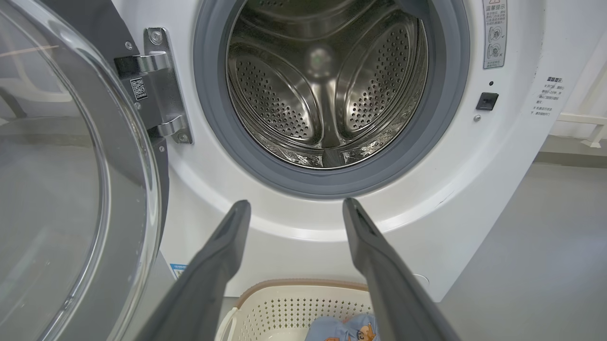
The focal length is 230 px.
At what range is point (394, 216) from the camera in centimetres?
37.0

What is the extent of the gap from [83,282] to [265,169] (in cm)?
21.7

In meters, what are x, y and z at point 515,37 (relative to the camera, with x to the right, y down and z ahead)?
(0.222, -0.136, 0.232)

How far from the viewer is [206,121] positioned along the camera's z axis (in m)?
0.286

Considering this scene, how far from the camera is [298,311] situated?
0.441 m

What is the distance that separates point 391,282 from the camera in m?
0.066

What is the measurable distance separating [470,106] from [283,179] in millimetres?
255

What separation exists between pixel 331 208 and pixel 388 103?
0.330 m

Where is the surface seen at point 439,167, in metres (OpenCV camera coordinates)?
(0.190, 0.002, 0.323)

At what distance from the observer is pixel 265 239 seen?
384mm

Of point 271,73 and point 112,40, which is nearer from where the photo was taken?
point 112,40

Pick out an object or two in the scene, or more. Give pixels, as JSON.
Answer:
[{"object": "washing machine door", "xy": [71, 189]}]

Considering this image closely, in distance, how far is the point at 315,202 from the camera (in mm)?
365

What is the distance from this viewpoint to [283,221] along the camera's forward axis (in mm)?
383

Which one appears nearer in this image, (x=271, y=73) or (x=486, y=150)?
(x=486, y=150)

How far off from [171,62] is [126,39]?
46 mm

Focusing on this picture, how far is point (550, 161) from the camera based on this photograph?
40.87 inches

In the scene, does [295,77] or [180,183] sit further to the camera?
[295,77]
